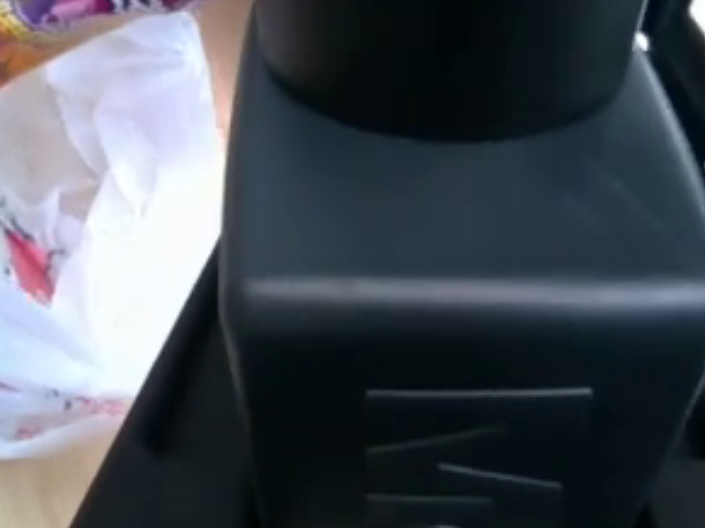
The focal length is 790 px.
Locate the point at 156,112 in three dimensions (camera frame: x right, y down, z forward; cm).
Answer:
(-11.2, -8.6, 45.3)

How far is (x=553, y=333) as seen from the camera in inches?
2.20

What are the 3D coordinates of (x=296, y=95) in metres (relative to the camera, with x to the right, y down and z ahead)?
(-0.005, -0.014, 0.065)

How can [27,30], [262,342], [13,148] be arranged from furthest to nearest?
[13,148], [27,30], [262,342]

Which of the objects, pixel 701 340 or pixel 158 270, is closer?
pixel 701 340

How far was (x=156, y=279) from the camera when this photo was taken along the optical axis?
42.4 cm

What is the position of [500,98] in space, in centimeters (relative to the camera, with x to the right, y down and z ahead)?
(1.1, -1.3, 6.0)

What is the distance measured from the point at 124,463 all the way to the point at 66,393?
233 millimetres

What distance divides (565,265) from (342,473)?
0.085 feet

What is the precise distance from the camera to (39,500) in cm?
30.5

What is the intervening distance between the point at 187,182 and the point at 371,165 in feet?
1.363

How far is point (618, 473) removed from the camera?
6.7cm

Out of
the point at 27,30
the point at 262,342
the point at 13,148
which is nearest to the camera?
the point at 262,342

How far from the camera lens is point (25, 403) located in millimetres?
280

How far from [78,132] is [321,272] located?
0.421 m

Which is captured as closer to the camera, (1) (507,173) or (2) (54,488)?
(1) (507,173)

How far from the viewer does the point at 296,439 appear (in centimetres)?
6.4

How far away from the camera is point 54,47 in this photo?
0.317 metres

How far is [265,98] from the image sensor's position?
0.066 meters

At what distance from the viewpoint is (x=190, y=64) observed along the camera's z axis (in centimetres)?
44.9

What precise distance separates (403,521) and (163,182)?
408 mm

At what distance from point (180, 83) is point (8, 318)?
0.711ft

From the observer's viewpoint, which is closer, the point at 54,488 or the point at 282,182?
the point at 282,182
